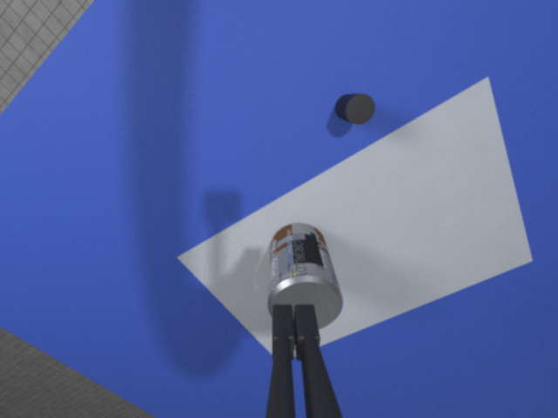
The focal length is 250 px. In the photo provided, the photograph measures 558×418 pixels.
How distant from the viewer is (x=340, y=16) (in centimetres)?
23.0

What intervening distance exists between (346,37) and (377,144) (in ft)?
0.365

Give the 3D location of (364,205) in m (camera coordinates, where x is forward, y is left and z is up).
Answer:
(0.311, -0.109, 0.005)

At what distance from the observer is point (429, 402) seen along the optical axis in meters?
0.494

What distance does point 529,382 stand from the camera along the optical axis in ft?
1.528

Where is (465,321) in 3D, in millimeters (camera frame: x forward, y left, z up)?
(398, -302, -183)

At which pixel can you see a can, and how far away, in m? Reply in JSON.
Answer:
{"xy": [303, 273], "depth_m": 0.228}

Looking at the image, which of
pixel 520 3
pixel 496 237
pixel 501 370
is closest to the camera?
pixel 520 3

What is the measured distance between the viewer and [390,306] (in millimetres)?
385

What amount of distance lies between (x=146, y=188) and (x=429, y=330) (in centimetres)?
48.3

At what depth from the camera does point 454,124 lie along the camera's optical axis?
0.270 metres

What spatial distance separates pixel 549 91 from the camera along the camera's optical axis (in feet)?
0.842

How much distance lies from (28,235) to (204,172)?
26.5cm

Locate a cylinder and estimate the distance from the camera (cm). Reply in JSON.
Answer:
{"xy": [355, 108], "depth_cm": 21.9}

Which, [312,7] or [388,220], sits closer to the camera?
[312,7]

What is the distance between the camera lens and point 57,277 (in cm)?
36.2

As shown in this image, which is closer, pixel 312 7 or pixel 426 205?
pixel 312 7

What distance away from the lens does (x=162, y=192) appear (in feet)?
1.001

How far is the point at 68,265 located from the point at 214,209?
9.31 inches
